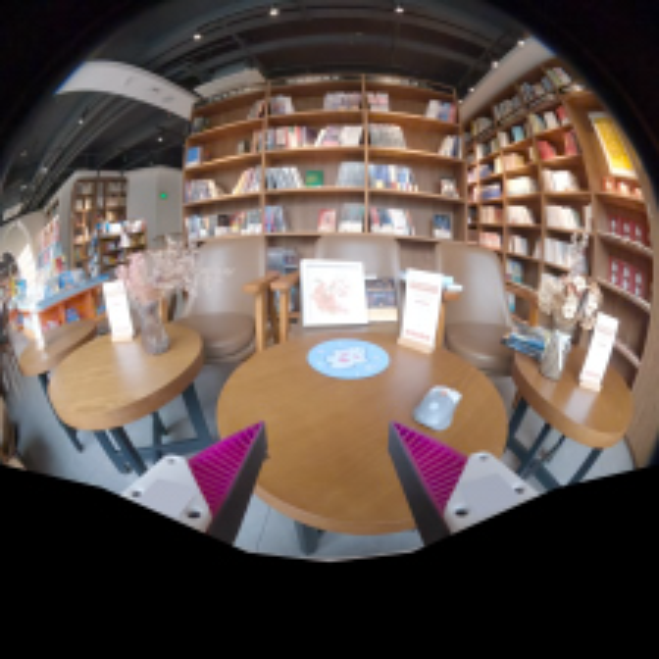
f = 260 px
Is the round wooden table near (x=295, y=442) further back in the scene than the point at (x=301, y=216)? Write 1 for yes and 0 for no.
0

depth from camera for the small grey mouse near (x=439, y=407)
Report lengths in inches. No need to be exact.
I'd estimate 16 inches.

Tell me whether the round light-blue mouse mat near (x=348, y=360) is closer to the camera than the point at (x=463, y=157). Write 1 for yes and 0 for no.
1

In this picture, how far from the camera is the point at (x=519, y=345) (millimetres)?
Approximately 659 millimetres.

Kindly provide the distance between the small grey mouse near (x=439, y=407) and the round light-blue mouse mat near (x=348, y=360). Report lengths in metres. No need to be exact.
The distance is about 0.27 metres.

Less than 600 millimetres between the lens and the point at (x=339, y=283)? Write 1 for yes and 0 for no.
0

